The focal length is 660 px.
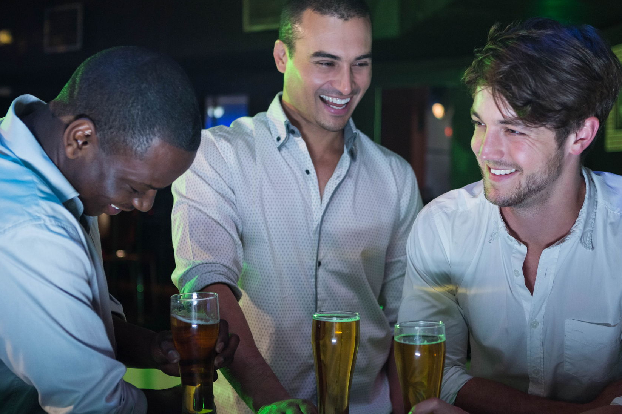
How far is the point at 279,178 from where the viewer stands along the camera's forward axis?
6.81ft

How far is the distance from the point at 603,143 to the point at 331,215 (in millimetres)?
4571

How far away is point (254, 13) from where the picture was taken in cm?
739

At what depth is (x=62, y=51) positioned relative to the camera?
8.99 m

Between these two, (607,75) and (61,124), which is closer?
(61,124)

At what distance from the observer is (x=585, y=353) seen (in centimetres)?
159

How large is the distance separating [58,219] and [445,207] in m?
1.03

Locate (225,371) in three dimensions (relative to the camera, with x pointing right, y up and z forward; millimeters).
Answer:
(-213, -411, 1635)

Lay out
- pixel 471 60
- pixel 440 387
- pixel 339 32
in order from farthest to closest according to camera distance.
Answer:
pixel 471 60 → pixel 339 32 → pixel 440 387

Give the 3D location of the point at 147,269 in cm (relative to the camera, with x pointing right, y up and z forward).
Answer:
(-228, -87, 919)

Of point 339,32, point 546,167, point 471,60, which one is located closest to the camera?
point 546,167

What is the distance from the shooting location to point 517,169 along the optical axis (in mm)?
1653

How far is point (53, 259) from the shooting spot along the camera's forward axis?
3.63 ft

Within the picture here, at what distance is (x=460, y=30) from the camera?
6.29 metres

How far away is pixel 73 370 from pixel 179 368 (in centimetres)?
25

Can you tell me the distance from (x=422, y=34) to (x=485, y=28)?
677 millimetres

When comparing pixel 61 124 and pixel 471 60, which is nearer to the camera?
pixel 61 124

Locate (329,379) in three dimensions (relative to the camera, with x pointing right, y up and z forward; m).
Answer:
(0.03, -0.32, 1.19)

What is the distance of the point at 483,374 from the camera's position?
68.4 inches

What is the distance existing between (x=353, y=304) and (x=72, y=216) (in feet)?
3.57

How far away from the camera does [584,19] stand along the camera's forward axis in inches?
218

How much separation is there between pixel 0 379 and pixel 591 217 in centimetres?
140

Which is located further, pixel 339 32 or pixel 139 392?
pixel 339 32
